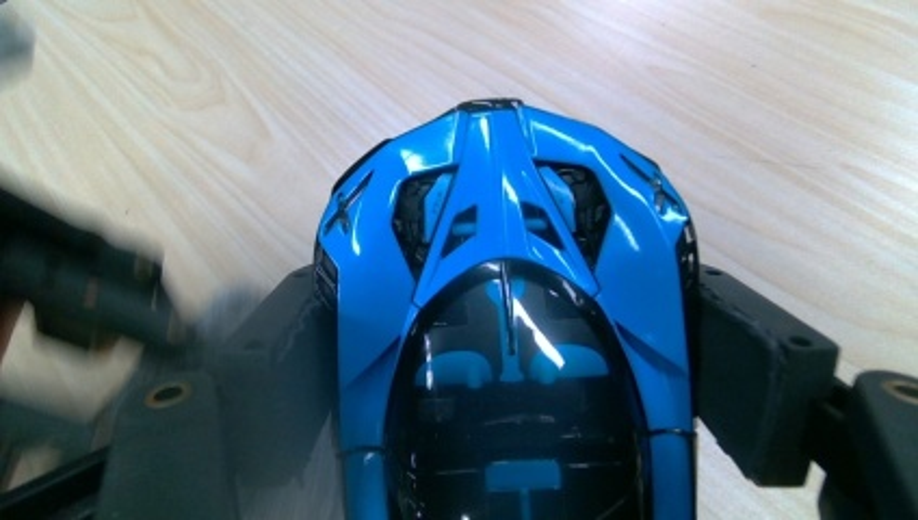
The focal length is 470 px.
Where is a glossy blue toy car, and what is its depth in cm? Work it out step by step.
Pixel: (507, 256)
Edges: (330, 309), (685, 309)
Size in the image = 685 − 330 = 355 px
Physical size ≈ 5.4 cm
Distance = focal length × physical size / size in the image = 470 × 5.4 / 355 = 7.1 cm
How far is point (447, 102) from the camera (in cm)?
25.3
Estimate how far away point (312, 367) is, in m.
0.072
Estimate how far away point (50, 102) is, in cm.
30.2
